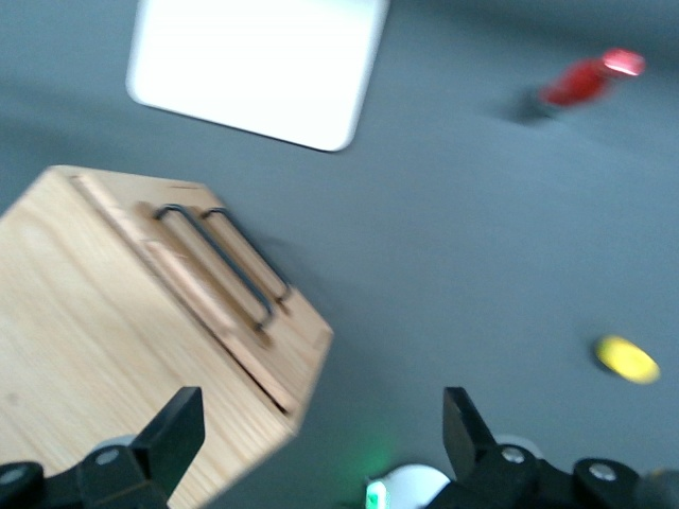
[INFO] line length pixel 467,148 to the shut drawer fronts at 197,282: 19 inches
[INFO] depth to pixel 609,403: 27 inches
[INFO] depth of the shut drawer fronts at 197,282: 14 inches
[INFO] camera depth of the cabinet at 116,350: 14 inches
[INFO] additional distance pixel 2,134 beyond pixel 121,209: 14 inches
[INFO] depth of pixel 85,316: 14 inches
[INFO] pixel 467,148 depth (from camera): 26 inches
